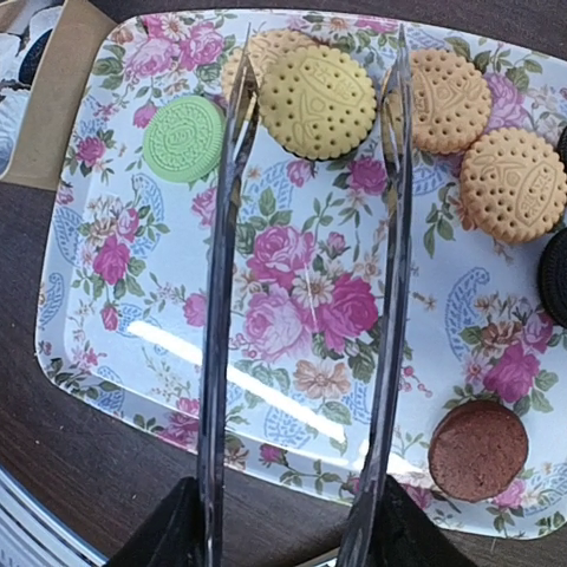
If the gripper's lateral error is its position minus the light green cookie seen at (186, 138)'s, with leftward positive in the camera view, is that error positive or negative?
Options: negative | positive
negative

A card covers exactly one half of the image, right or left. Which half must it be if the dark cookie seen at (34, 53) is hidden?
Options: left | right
left

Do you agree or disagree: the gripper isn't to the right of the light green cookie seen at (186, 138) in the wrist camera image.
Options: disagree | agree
disagree

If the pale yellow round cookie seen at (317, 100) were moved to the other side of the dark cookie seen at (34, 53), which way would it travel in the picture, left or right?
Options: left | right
left

